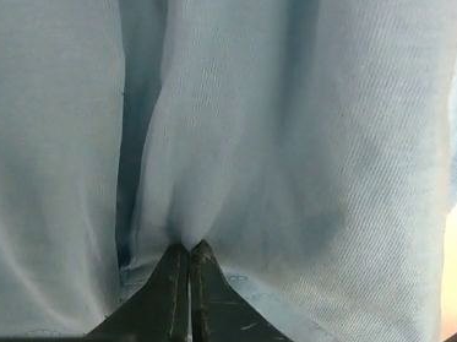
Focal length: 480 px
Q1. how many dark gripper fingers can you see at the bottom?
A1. two

Q2. find the forward offset of the cloth seen at [304, 85] from the fingertips along the gripper's pointing direction
A2. ~1.2 centimetres.

Q3. Left or right: where is the cloth seen at [304, 85] relative to the jaws?
A3. Right.

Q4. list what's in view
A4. A light blue piece of fabric, dark gripper fingers, and a bit of pale background at the right edge.

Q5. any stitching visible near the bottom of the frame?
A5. Yes, there's a line of stitching near the bottom.

